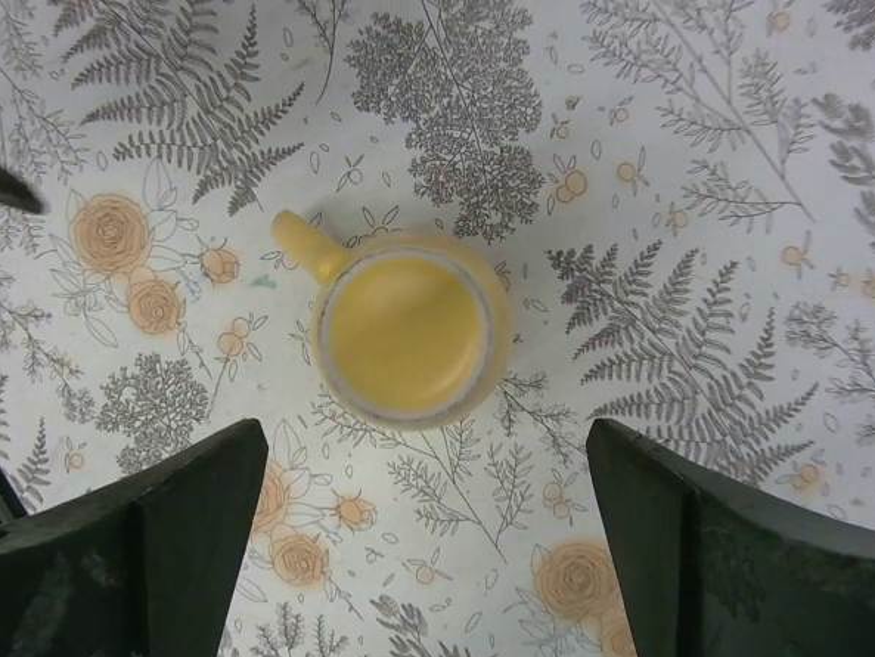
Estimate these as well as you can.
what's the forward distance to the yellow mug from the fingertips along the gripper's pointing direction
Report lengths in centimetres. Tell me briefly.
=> 4.7 centimeters more.
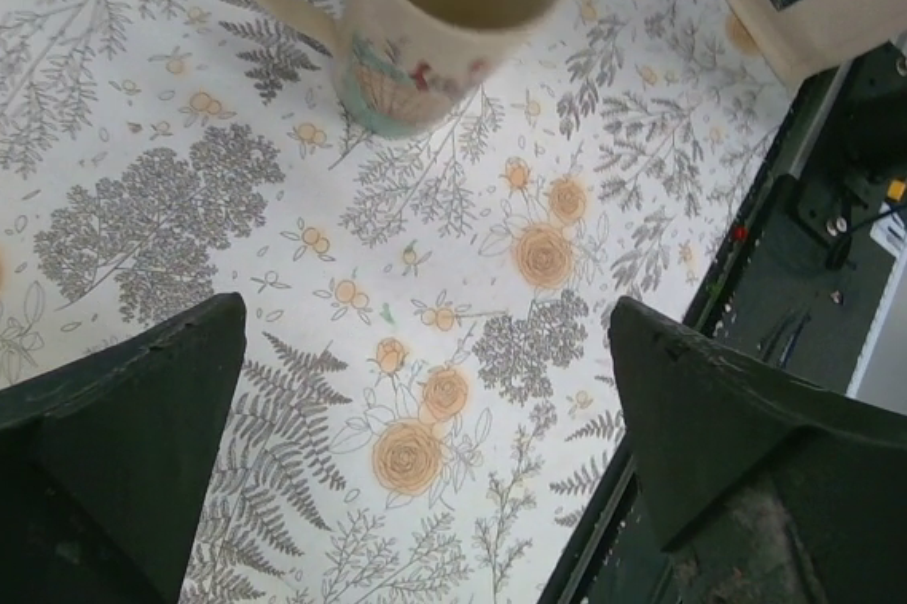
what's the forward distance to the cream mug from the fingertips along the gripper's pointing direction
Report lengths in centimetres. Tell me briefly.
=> 13.1 centimeters more.
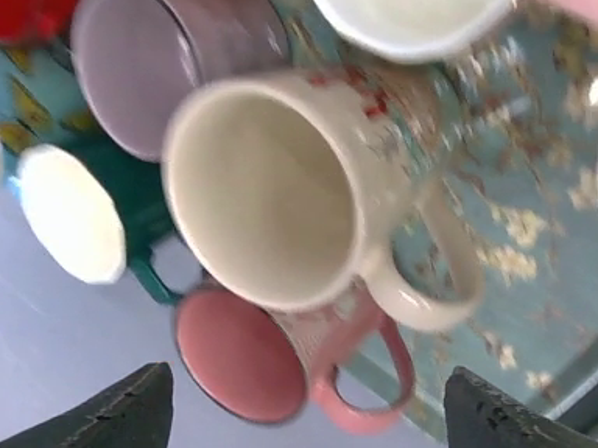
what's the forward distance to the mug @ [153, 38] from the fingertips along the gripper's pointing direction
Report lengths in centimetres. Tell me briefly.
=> 23.7 centimeters more.
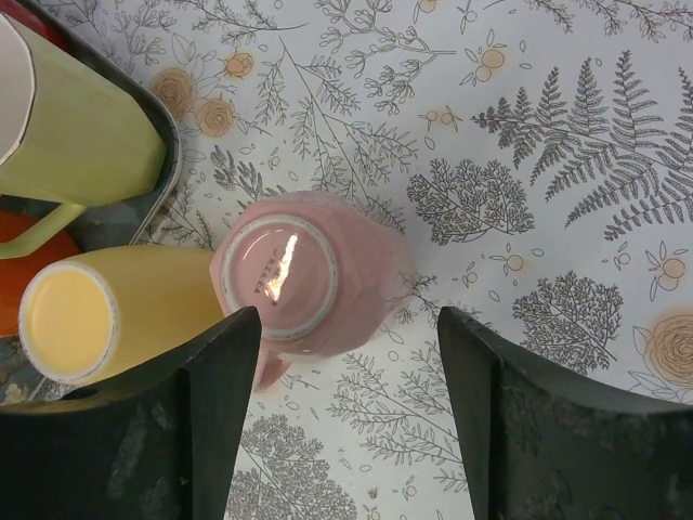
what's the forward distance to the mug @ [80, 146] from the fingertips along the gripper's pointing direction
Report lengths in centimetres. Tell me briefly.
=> 10.6 centimeters more.
